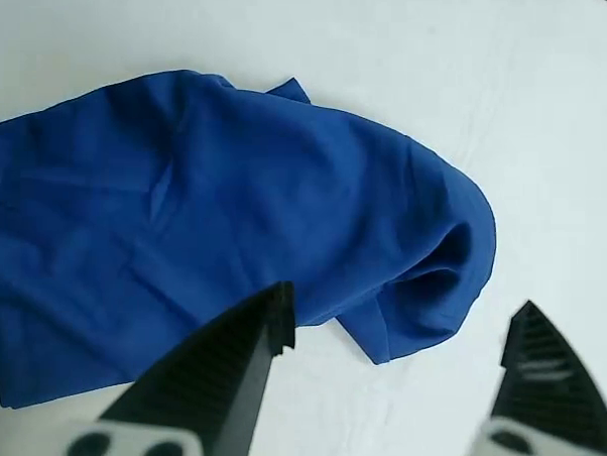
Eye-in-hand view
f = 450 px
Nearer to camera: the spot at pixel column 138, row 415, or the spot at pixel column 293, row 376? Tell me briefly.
The spot at pixel column 138, row 415 is nearer the lens.
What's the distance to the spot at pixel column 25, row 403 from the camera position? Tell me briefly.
The depth is 246 mm.
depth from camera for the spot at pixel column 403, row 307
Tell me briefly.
It's roughly 271 mm from the lens.
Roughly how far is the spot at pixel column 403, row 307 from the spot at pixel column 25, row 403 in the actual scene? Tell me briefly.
About 214 mm apart.
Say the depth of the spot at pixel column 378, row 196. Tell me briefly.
Roughly 265 mm.
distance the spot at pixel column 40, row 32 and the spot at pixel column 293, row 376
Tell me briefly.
~240 mm
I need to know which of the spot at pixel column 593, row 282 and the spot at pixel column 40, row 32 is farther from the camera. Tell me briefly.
The spot at pixel column 593, row 282 is farther.
